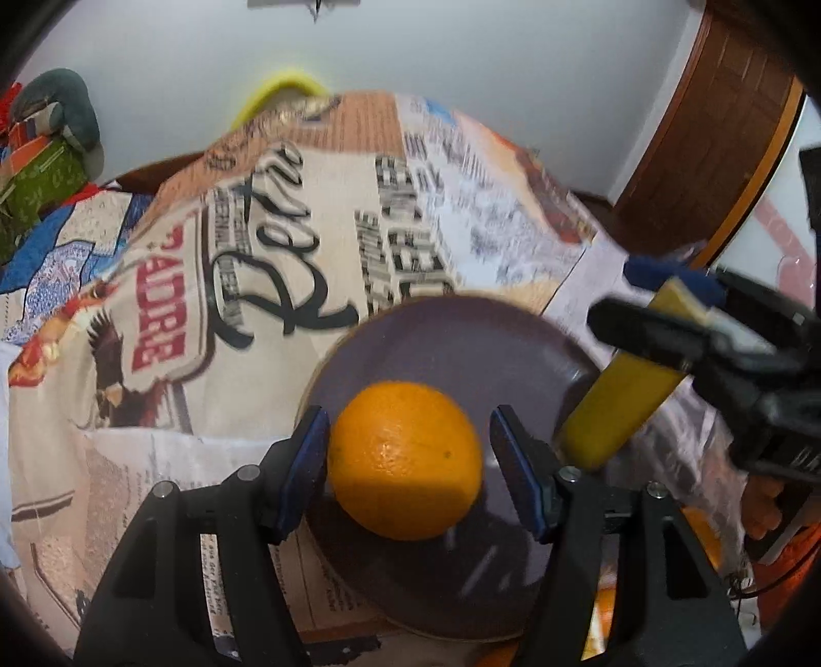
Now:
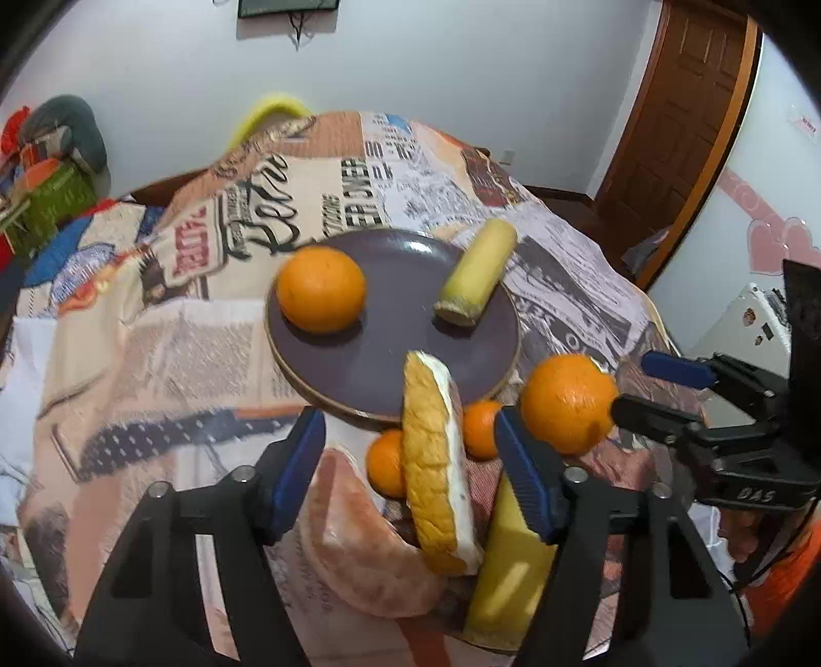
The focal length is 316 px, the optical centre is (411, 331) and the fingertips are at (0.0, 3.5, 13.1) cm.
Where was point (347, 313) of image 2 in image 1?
[447, 515]
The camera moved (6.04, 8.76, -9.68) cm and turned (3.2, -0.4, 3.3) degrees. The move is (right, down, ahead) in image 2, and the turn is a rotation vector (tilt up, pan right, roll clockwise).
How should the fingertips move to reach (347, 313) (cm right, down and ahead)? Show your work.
In image 1: (447, 515)
Lens distortion: large, but it mostly cancels out here
Corrected for the turn = (447, 515) rotated by (-3.2, 0.4, -3.3) degrees = (462, 537)
Disparity in y = 537 - 313 = 224 px
Pixels from centre = 537 - 331 = 206 px
Depth = (focal length × move down - pixels from centre × move ahead) / disparity = (316 × 8.76 - 206 × (-9.68)) / 224 = (2768.16 - (-1994.08)) / 224 = 4762.24 / 224 = 21.3 cm
Right of the camera = (x - centre x) × depth / focal length = (347 - 411) × 21.3 / 316 = -4.3 cm
Down from the camera = (y - centre y) × depth / focal length = (313 - 331) × 21.3 / 316 = -1.2 cm
Offset = (right, down, depth) - fingertips = (-4.3, -1.2, 21.3) - (0.0, 3.5, 13.1) = (-4.3, -4.7, 8.2) cm
Between the fingers? no
